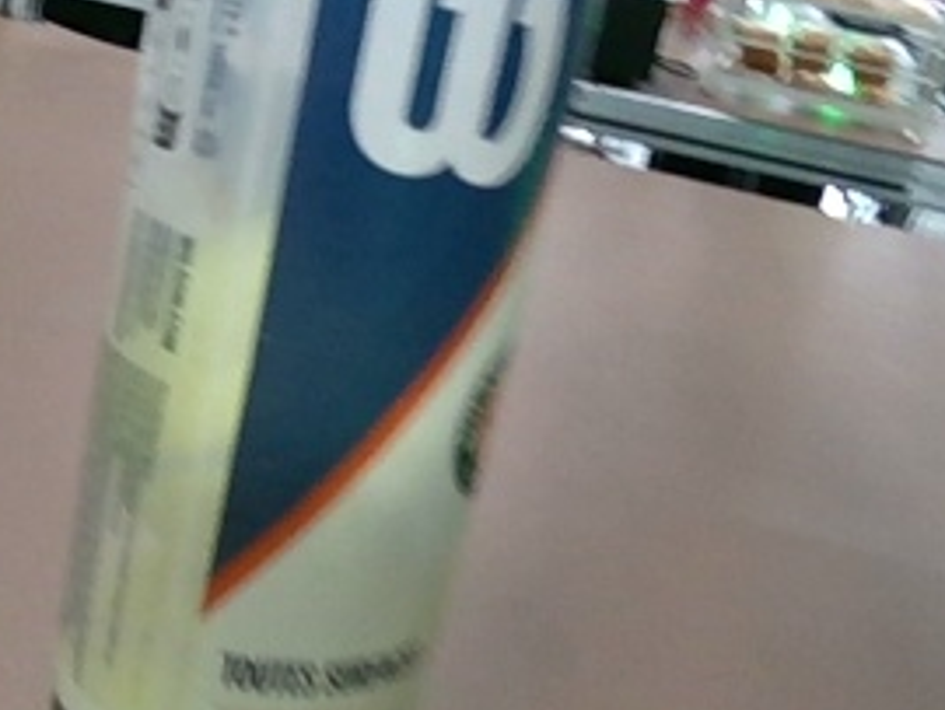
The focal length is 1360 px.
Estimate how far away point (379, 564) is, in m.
0.231
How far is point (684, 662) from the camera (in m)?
0.415
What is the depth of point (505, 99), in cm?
20.1
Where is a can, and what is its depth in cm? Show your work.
Position in the image: (320, 368)
Opposite edges: (98, 356), (489, 433)
Size in pixels = √((489 - 98)² + (433 - 356)²) = 399 px
Real size ≈ 6.9 cm
Distance = focal length × real size / size in pixels = 1360 × 6.9 / 399 = 23.5 cm
